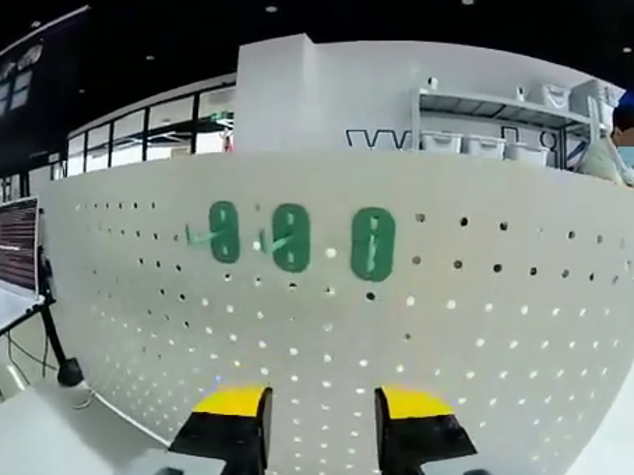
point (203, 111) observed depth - 3558 mm.
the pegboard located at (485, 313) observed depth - 158 mm.
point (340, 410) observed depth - 202 mm.
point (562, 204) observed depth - 132 mm.
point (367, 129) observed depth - 2518 mm.
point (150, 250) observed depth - 230 mm.
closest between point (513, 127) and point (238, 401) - Point (238, 401).
